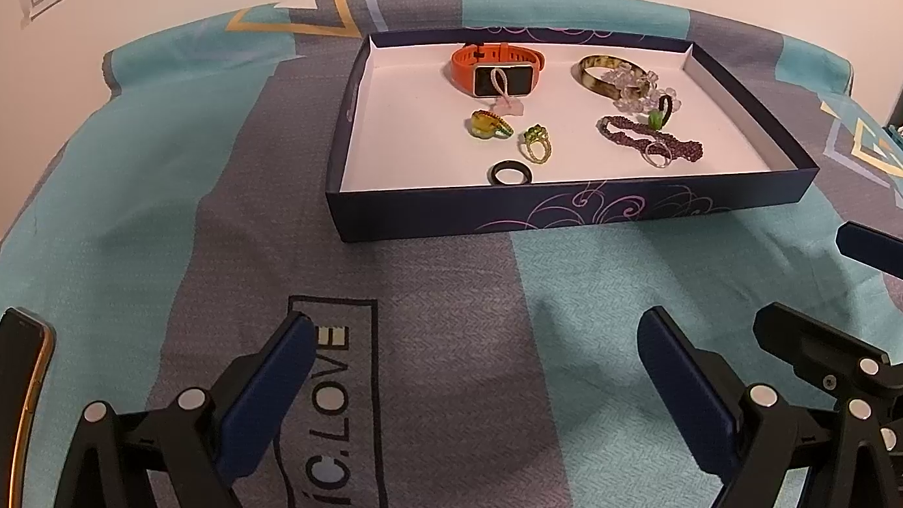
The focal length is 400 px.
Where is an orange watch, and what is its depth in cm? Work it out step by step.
Position in the image: (521, 75)
Opposite edges: (451, 71), (542, 68)
Size in pixels = sqrt((542 - 451)**2 + (71 - 68)**2) = 91 px
Physical size ~ 6.4 cm
Distance from the camera = focal length * physical size / size in pixels = 400 * 6.4 / 91 = 28.1 cm
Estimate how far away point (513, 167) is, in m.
0.222
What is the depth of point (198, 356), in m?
0.132
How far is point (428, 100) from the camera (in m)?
0.270
